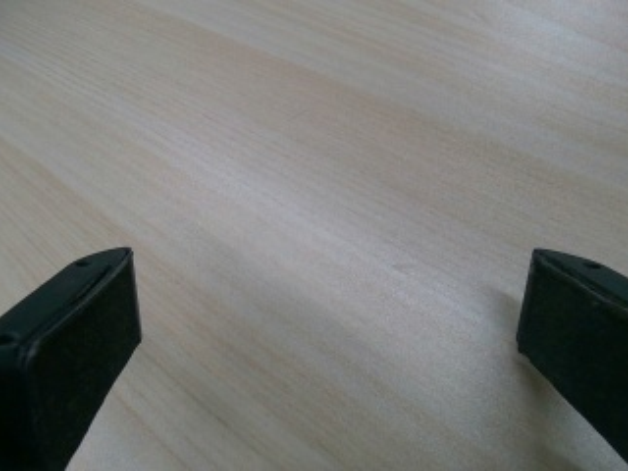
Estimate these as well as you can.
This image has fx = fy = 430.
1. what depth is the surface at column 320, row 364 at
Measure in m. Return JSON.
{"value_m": 0.110}
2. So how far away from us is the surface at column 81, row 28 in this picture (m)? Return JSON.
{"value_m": 0.180}
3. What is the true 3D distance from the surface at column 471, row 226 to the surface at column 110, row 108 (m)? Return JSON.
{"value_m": 0.134}
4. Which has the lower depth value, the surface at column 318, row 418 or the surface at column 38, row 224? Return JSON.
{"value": "surface at column 318, row 418"}
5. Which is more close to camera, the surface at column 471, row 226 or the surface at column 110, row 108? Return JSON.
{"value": "surface at column 471, row 226"}
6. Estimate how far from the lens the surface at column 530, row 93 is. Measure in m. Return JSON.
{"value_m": 0.135}
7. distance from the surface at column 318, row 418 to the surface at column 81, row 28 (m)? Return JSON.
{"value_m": 0.187}
